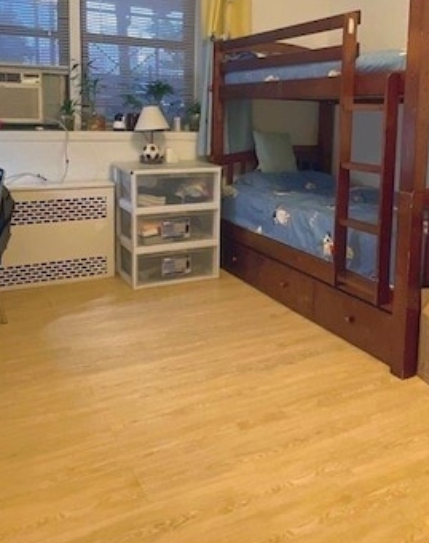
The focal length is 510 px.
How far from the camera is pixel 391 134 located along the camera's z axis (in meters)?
2.26

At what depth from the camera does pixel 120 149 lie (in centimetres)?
368

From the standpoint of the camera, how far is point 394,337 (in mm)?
2350

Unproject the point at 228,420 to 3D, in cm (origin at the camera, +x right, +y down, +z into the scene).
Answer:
(6, 51, 209)

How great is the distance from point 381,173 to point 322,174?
1.61 m

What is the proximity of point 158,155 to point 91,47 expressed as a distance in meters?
0.94

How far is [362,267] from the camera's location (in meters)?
2.57

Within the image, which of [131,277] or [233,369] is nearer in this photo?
[233,369]

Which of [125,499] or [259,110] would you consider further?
[259,110]

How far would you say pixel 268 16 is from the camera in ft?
12.3

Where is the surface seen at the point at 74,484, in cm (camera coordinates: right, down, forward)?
(-42, 61, 182)

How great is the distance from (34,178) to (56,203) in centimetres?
27

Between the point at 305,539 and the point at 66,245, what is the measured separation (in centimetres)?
239

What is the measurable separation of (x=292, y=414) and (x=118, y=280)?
5.89 ft

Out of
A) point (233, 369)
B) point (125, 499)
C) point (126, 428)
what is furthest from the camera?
point (233, 369)

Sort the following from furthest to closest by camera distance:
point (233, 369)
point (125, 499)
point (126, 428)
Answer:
point (233, 369) → point (126, 428) → point (125, 499)

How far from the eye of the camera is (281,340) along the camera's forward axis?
2.70m

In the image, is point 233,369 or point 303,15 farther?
point 303,15

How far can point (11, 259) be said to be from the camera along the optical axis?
3.36 metres

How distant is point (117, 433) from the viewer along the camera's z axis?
204 centimetres

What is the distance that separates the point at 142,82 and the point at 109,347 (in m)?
2.09

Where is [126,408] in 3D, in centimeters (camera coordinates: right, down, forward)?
(-33, 48, 219)

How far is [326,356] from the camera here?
255 centimetres
